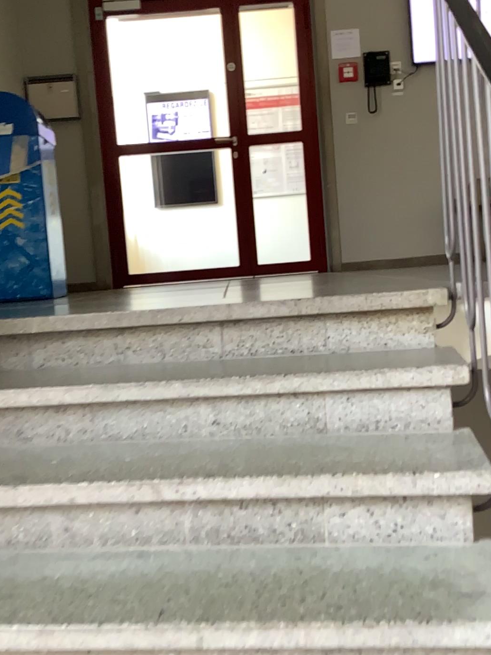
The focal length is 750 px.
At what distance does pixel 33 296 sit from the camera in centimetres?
391

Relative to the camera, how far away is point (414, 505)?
162 centimetres

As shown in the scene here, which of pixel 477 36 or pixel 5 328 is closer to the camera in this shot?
pixel 477 36

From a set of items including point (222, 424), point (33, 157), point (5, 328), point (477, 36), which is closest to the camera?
point (477, 36)

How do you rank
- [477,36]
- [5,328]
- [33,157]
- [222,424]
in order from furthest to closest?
[33,157] > [5,328] > [222,424] > [477,36]

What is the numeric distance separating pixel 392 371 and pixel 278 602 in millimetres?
684

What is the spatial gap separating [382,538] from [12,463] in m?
0.91

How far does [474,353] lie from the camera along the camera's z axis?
167cm

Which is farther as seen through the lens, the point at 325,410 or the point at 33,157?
the point at 33,157

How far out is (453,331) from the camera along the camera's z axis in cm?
208

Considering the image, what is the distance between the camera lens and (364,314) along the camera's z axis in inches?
85.9

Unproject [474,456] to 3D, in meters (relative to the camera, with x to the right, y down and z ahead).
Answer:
(0.49, 0.28, 1.64)

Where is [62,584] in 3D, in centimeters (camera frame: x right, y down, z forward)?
(-36, 50, 150)

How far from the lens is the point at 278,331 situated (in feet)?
7.26

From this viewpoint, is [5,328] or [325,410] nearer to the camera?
[325,410]

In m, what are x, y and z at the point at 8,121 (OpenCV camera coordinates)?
(-1.24, -1.08, 3.92)

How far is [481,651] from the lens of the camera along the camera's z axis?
4.39ft

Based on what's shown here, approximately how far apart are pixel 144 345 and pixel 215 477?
67 centimetres

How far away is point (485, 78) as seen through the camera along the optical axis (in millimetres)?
1371

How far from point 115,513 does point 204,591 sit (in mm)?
351

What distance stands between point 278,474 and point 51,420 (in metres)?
0.68

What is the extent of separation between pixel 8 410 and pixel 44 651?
30.2 inches

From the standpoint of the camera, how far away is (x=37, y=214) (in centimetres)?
391
